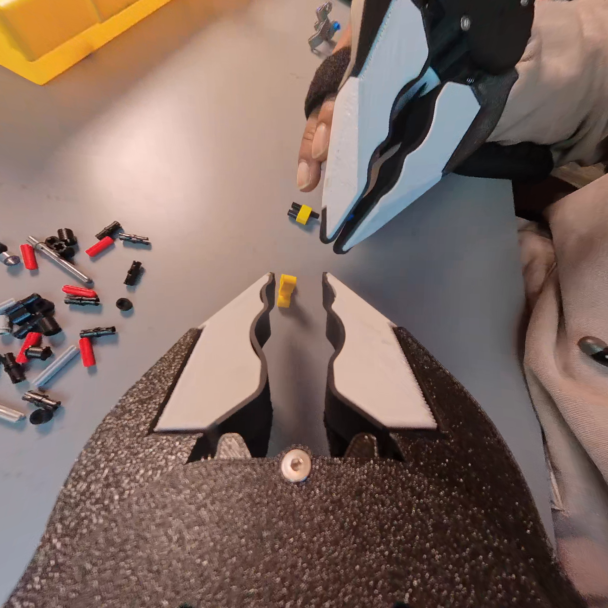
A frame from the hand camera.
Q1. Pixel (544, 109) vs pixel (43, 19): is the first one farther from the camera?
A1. yes

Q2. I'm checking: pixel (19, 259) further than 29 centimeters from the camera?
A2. no

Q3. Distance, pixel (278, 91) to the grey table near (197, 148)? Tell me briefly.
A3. The vector from pixel (278, 91) to the grey table near (197, 148) has a length of 10.7 centimeters.

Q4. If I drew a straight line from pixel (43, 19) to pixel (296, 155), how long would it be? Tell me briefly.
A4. The distance from pixel (43, 19) to pixel (296, 155) is 17.4 centimeters.

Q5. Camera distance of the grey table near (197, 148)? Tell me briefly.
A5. The camera is separated from the grey table near (197, 148) by 20.3 centimeters.

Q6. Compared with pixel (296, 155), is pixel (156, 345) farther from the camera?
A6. no

